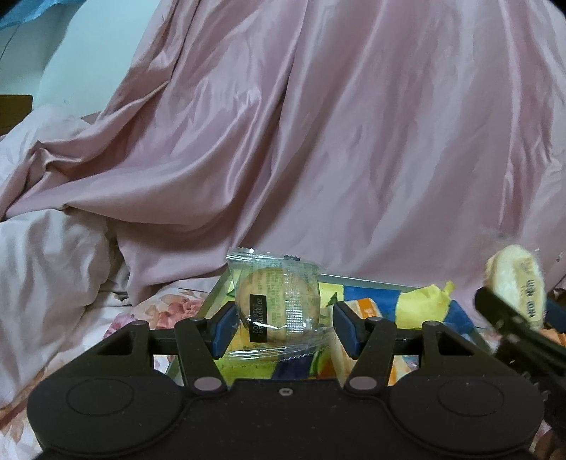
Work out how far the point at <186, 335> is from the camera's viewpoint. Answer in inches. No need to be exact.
3 inches
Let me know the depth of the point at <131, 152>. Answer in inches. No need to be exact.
17 inches
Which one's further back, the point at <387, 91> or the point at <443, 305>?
the point at <387, 91>
